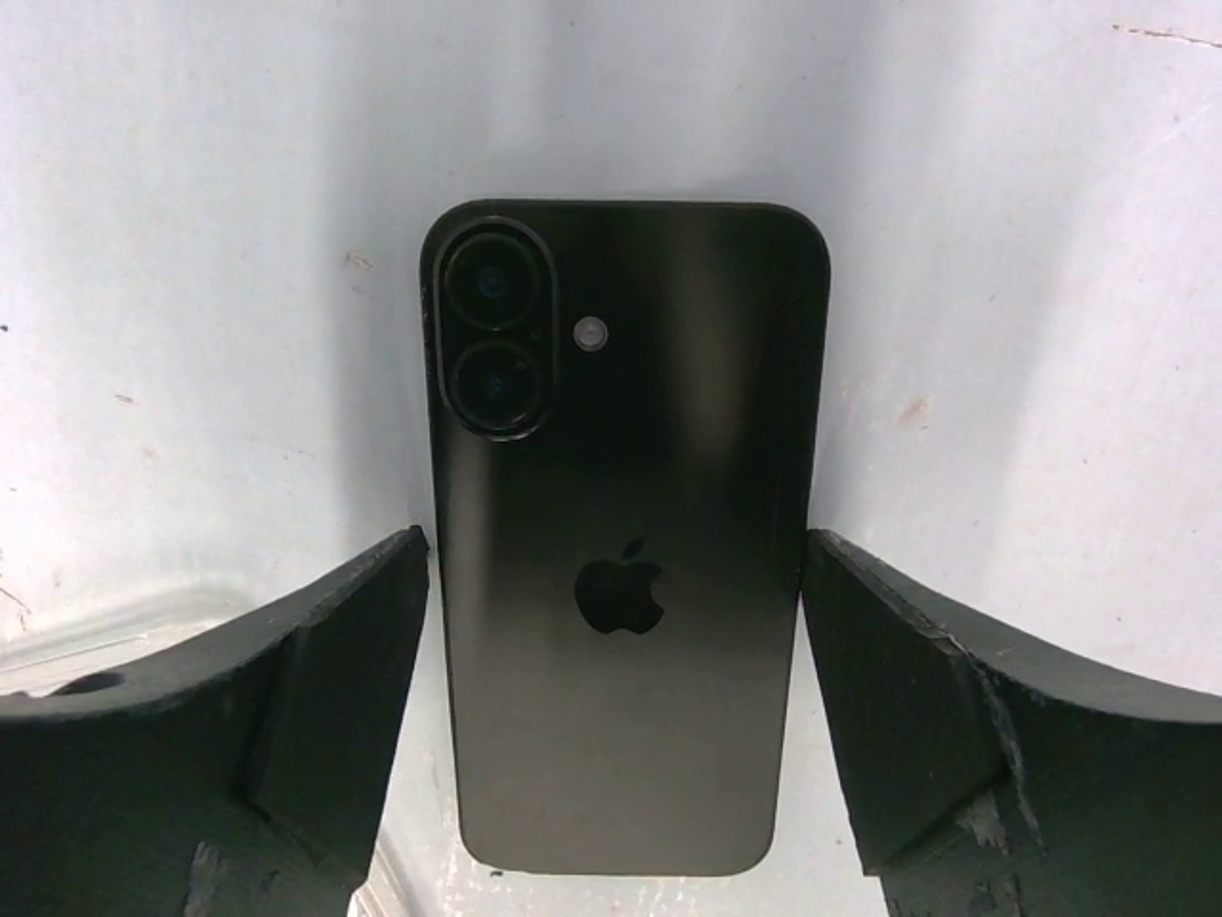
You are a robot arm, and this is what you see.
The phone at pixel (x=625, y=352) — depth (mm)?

Approx. 131 millimeters

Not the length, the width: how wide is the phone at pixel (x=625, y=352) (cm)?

Approx. 7.0 centimeters

